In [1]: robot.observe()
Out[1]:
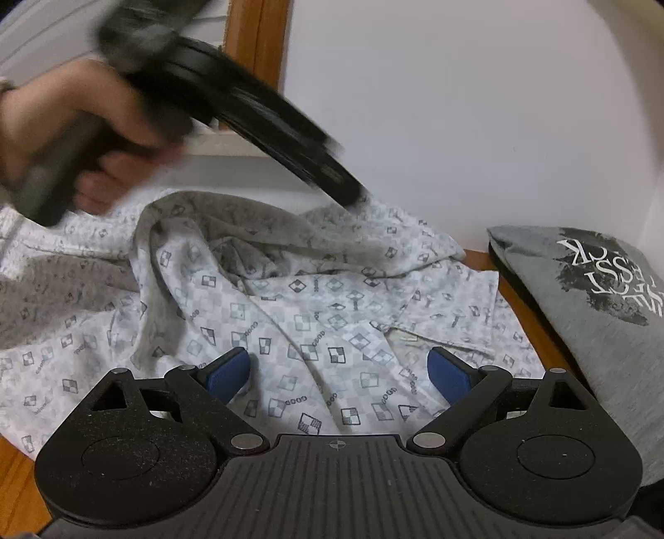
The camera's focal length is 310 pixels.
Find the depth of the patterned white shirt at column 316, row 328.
Approx. 19.2 cm

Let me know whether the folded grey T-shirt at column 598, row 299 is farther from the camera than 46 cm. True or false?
False

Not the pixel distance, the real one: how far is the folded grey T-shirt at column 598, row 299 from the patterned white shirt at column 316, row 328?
Approx. 24.6 cm

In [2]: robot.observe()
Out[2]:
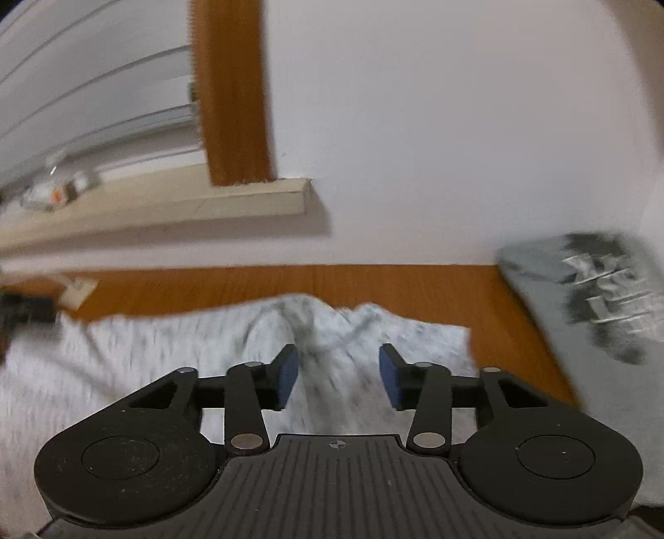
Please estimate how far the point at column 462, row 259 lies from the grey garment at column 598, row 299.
Approx. 18.8 cm

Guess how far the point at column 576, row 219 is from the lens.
Approx. 34.7 cm

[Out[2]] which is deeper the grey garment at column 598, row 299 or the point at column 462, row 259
The point at column 462, row 259

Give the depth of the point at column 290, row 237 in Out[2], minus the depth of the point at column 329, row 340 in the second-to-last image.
18.8 cm

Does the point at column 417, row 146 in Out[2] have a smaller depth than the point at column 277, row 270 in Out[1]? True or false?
False

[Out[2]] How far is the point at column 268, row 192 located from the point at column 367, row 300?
Approx. 15.1 cm

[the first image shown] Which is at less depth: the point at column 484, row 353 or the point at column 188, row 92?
The point at column 188, row 92

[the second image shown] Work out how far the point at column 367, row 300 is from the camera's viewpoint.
Approx. 33.0 cm

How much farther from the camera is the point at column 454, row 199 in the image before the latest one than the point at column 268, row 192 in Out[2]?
5.9 cm

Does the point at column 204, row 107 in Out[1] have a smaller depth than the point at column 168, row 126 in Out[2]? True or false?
True

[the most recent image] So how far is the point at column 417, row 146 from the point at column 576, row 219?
Approx. 26.5 cm

